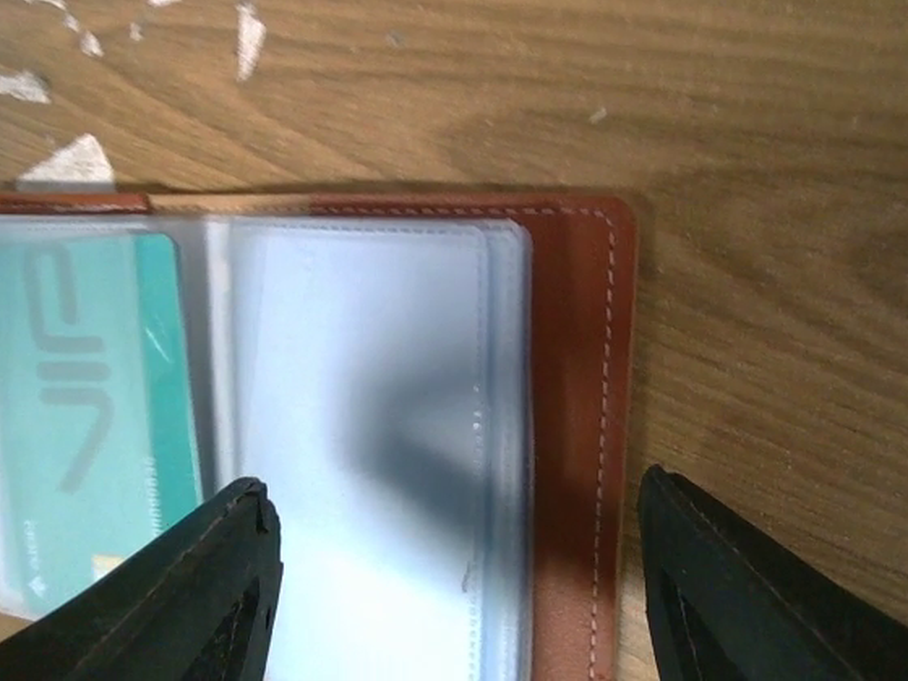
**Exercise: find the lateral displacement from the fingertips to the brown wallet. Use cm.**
Right 2.0 cm.

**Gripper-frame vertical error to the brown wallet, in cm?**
Up 3.5 cm.

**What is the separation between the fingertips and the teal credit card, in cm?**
Around 9.0 cm.

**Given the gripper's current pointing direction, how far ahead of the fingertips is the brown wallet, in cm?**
Around 2.5 cm.

